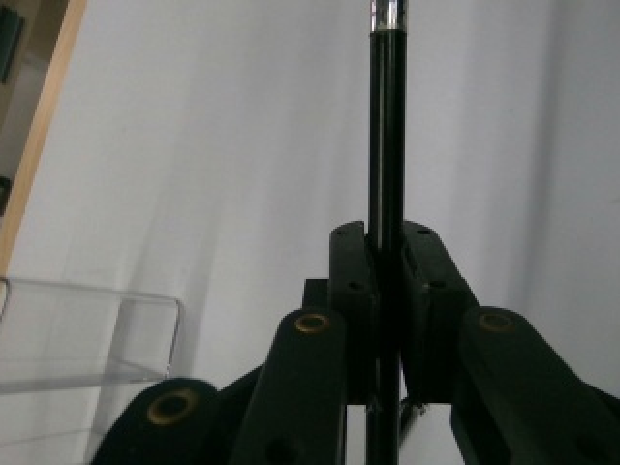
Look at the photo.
Relative to the camera, the spot at [198, 74] sits at a depth of 0.28m.
Relative to the camera, the spot at [2, 190] sits at a depth of 1.83m.
Relative to the camera, the spot at [86, 274] sits at a depth of 0.30m.
